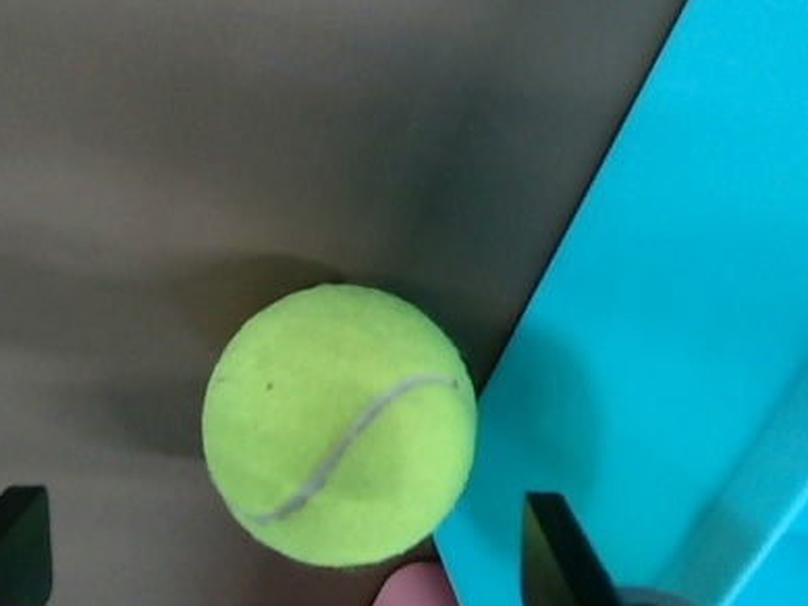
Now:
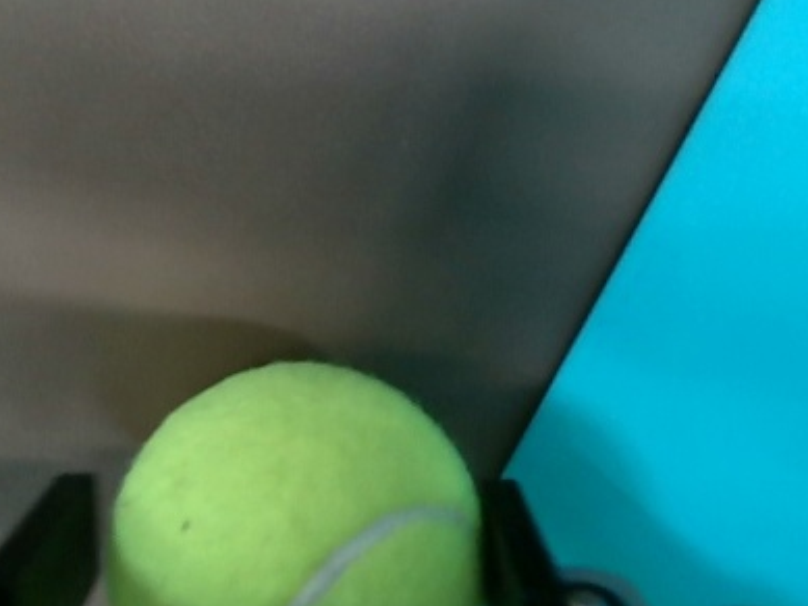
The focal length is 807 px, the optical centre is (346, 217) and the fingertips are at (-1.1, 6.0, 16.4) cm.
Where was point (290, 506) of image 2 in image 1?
[343, 371]
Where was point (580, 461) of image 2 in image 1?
[547, 375]
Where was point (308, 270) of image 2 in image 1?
[342, 220]
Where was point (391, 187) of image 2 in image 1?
[403, 160]
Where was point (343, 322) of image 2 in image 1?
[367, 261]
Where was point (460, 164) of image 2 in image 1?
[453, 144]
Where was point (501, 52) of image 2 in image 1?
[484, 60]
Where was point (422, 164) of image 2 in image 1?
[426, 143]
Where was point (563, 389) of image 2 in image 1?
[532, 319]
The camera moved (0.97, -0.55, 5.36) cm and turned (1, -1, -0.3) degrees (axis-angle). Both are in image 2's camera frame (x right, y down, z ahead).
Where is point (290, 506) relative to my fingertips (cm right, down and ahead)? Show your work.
Match in image 1: (343, 371)
Lens distortion: small
Corrected for the turn = (343, 371) rotated by (-1, 1, 0.3) degrees = (356, 386)
Shift in y = 386 - 506 = -120 px
Pixels from centre = 386 - 217 = 169 px
Depth = (focal length × move down - pixels from centre × move ahead) / shift = (807 × (-0.55) - 169 × 5.36) / (-120) = (-443.85 - 905.84) / (-120) = -1349.69 / (-120) = 11.2 cm
Right of the camera = (x - centre x) × depth / focal length = (290 - 346) × 11.2 / 807 = -0.8 cm
Down from the camera = (y - centre y) × depth / focal length = (506 - 217) × 11.2 / 807 = 4.0 cm
Offset = (right, down, depth) - fingertips = (-0.8, 4.0, 11.2) - (-1.1, 6.0, 16.4) = (0.3, -2.0, -5.2) cm
Is that point where the fingertips would close? no
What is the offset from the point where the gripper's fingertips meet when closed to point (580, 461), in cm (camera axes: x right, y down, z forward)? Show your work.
Match in image 1: (547, 375)
Lens distortion: small
Corrected for the turn = (547, 375) rotated by (-1, 1, 0.3) degrees = (562, 392)
Shift in y = 392 - 461 = -69 px
Pixels from centre = 392 - 217 = 175 px
Depth = (focal length × move down - pixels from centre × move ahead) / shift = (807 × (-0.55) - 175 × 5.36) / (-69) = (-443.85 - 938) / (-69) = -1381.85 / (-69) = 20.0 cm
Right of the camera = (x - centre x) × depth / focal length = (580 - 346) × 20.0 / 807 = 5.8 cm
Down from the camera = (y - centre y) × depth / focal length = (461 - 217) × 20.0 / 807 = 6.0 cm
Offset = (right, down, depth) - fingertips = (5.8, 6.0, 20.0) - (-1.1, 6.0, 16.4) = (6.9, 0.0, 3.6) cm
Is that point where the fingertips would close? no
